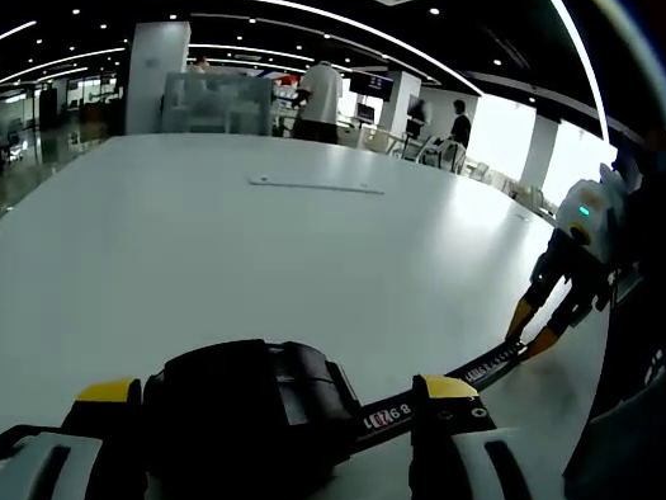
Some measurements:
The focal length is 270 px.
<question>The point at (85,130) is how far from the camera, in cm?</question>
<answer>282.9 centimetres</answer>
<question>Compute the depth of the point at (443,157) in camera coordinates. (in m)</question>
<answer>2.961 metres</answer>
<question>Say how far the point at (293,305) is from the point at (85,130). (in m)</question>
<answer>5.388 metres</answer>
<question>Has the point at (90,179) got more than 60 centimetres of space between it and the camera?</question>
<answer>no</answer>
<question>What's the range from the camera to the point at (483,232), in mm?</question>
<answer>519 millimetres</answer>
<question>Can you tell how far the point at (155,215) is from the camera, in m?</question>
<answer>0.269 metres</answer>
